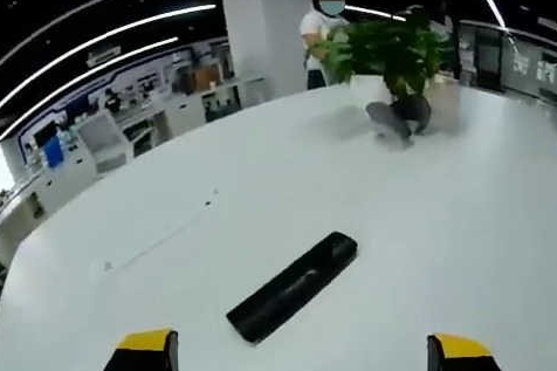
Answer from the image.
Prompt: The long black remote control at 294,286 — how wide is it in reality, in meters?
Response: Looks like 0.040m.

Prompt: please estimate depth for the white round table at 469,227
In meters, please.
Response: About 0.267m.

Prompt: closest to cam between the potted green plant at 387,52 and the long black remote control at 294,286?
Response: It looks like the long black remote control is nearer.

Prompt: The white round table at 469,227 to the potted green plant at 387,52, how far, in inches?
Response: 17.1in or so.

